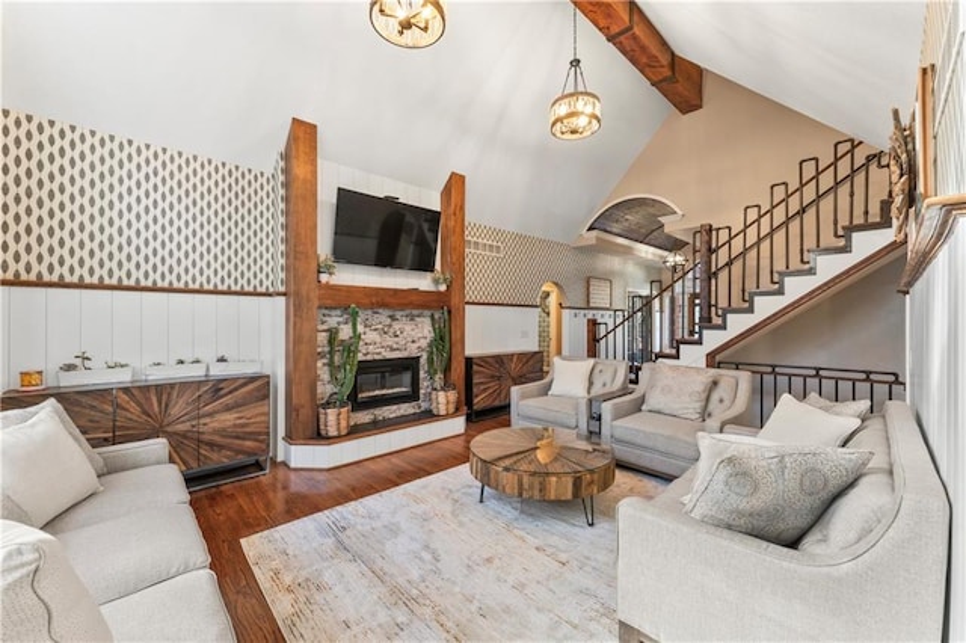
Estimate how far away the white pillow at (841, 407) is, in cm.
222.1
